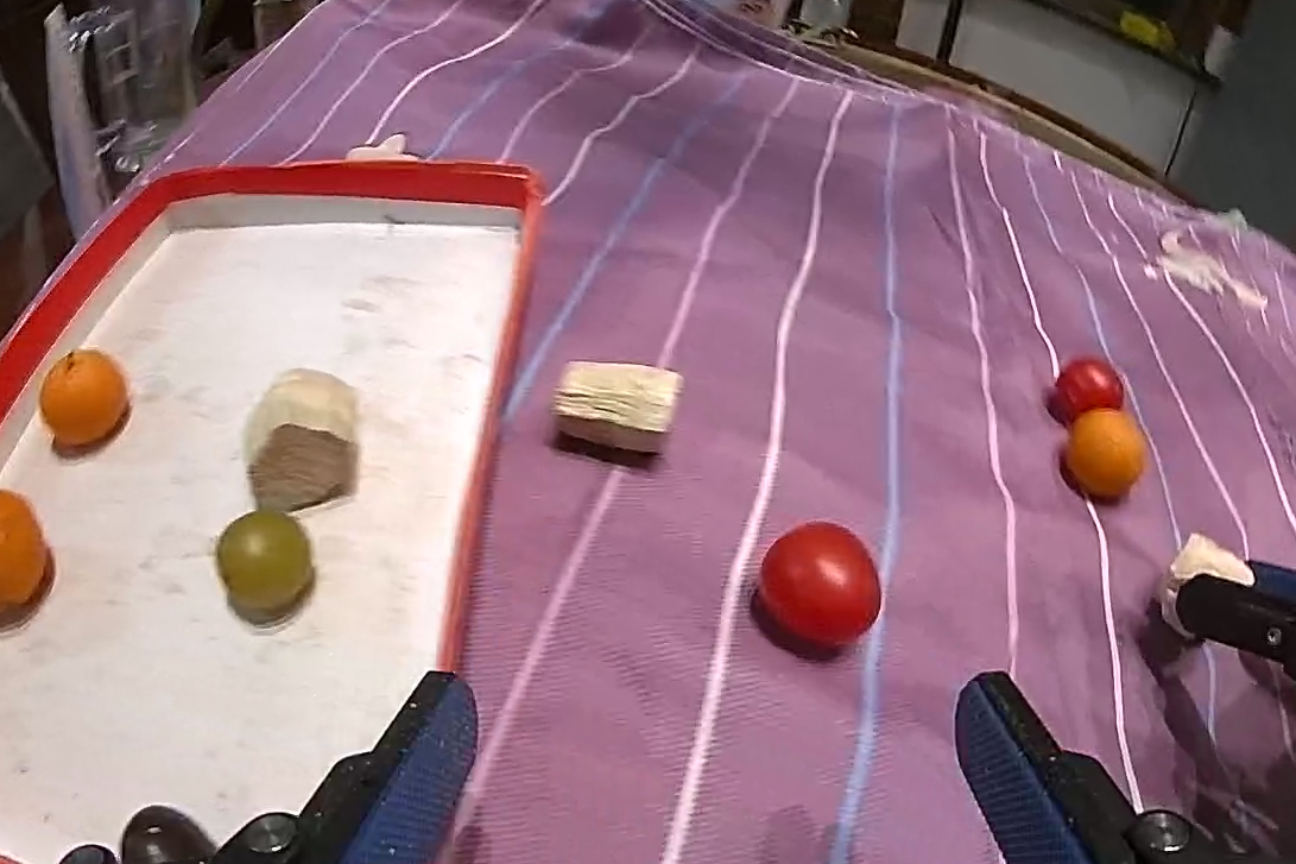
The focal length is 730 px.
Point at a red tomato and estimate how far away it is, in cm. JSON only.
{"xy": [820, 584], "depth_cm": 18.3}
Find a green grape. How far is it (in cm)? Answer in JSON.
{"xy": [265, 561], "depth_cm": 15.8}
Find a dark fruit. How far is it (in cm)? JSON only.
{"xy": [159, 838], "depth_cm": 10.4}
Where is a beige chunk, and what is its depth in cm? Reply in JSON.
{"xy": [302, 437], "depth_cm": 17.6}
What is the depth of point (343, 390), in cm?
19.0
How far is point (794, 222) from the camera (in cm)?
35.5
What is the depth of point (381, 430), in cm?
21.7
